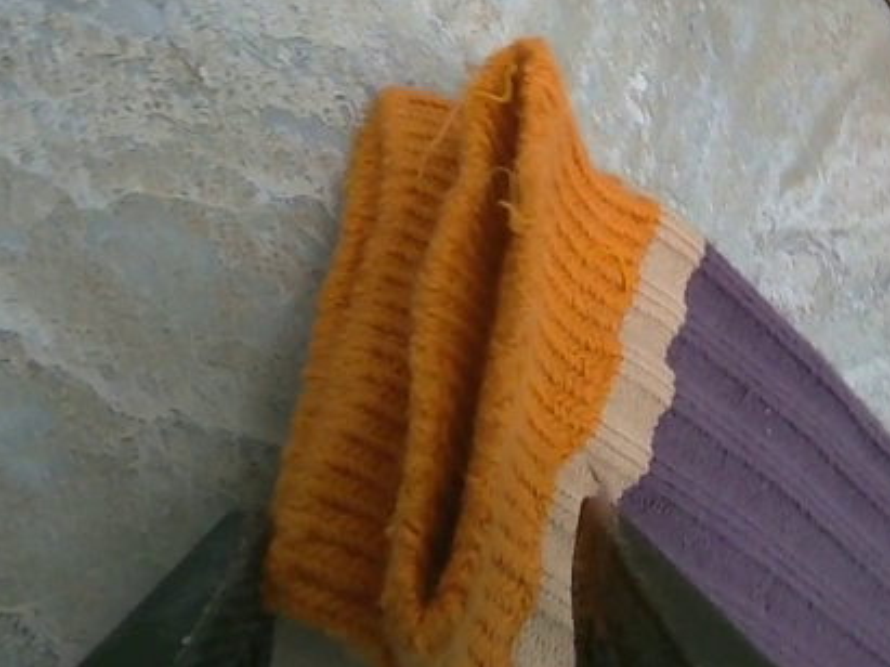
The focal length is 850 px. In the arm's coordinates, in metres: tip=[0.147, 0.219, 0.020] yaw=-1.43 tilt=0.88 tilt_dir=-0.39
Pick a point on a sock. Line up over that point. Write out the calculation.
Sock: pixel (535, 345)
Going straight down, the gripper lands at: (424, 549)
Gap right in the picture ≈ 0.010 m
Gap up in the picture ≈ 0.023 m
Picture right, in the arm's axes = (cos(yaw), sin(yaw)) = (cos(-1.43), sin(-1.43)) = (0.140, -0.990)
Picture up, in the arm's axes = (-sin(yaw), cos(yaw)) = (0.990, 0.140)
Move = gap right × picture right + gap up × picture up = 0.010 × (0.140, -0.990) + 0.023 × (0.990, 0.140) = (0.024, -0.007) m
New position = tip + move = (0.147, 0.219) + (0.024, -0.007) = (0.171, 0.212) m
Distance to move = √(0.024² + (-0.007)²) = 0.025 m
Lined up before moving (within 0.02 m)? 0.025 ≥ 0.02, so no
